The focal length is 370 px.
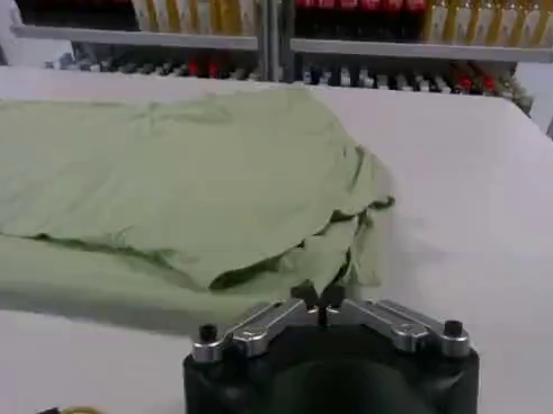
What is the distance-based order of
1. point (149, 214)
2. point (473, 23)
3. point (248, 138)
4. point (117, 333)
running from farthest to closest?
1. point (473, 23)
2. point (248, 138)
3. point (149, 214)
4. point (117, 333)

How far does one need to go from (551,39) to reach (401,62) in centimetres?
50.3

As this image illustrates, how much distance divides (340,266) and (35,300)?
0.207 metres

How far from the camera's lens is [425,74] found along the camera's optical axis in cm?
141.9

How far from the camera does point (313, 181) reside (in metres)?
0.358

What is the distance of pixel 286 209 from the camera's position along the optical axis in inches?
12.68

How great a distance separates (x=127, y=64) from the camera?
1538mm

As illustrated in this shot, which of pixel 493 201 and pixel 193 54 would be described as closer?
pixel 493 201

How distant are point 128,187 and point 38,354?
6.75 inches

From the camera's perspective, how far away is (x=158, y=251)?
27.5 centimetres

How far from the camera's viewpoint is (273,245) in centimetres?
27.8

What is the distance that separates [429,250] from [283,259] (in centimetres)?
12.3

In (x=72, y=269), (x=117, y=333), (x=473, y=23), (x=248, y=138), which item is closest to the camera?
(x=117, y=333)

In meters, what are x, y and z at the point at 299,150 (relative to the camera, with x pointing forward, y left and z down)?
(0.415, -0.026, -0.063)

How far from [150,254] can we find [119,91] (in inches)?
16.82

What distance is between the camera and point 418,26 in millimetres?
1210

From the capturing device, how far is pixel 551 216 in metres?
0.328

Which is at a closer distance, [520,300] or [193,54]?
[520,300]

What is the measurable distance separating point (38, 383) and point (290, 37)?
1.240 meters

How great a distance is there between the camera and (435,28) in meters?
1.178

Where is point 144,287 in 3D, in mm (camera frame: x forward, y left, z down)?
(255, 87, 53)

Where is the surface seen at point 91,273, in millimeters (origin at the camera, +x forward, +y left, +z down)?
(269, 127, 47)
